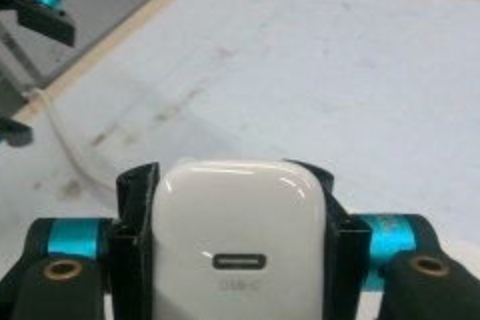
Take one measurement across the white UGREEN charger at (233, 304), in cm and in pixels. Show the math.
True span: about 3.3 cm
Opposite edges: (153, 304), (321, 304)
Span in the image = 321 - 153 = 168 px
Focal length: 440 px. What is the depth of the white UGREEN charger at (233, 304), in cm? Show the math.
Depth = focal length * true span / span in the image = 440 * 3.3 / 168 = 8.6 cm
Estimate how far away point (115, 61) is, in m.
0.538
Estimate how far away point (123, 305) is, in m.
0.088
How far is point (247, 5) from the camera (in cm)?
48.3
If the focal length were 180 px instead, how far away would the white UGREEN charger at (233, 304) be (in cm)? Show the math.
Depth = focal length * true span / span in the image = 180 * 3.3 / 168 = 3.5 cm
